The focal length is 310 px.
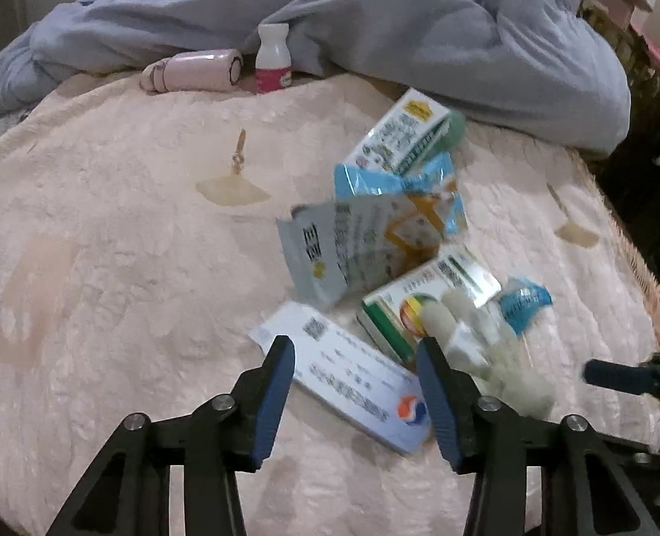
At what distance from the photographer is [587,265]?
0.834 ft

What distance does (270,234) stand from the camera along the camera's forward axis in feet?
0.837

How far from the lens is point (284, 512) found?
13.6 centimetres

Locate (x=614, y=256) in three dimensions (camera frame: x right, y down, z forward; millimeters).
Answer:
(351, -16, 264)

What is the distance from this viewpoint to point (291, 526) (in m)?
0.131

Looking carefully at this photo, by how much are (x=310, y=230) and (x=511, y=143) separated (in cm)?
32.0

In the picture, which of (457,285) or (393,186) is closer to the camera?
(457,285)

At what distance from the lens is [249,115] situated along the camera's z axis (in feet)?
1.041

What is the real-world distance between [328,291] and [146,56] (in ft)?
1.600

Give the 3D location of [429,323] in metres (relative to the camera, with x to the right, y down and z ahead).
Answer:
(0.060, 0.034, 0.179)

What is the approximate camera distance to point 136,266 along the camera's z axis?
219mm

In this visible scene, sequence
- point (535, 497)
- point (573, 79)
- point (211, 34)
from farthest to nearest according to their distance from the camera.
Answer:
point (211, 34) → point (573, 79) → point (535, 497)

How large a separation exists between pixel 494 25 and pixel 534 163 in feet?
0.621

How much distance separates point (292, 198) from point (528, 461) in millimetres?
265

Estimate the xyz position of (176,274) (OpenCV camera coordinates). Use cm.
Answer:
(-12.0, 0.5, 22.2)

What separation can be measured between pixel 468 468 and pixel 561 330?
0.736 feet

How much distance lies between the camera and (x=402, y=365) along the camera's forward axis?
0.605 ft

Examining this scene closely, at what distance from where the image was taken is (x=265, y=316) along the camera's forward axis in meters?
0.213

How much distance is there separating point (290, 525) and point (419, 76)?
0.447 meters

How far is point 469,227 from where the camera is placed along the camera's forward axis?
27.9 cm

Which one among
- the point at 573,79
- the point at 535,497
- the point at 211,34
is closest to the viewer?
the point at 535,497

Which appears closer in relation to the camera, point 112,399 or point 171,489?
point 171,489

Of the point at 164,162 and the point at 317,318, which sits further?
the point at 164,162
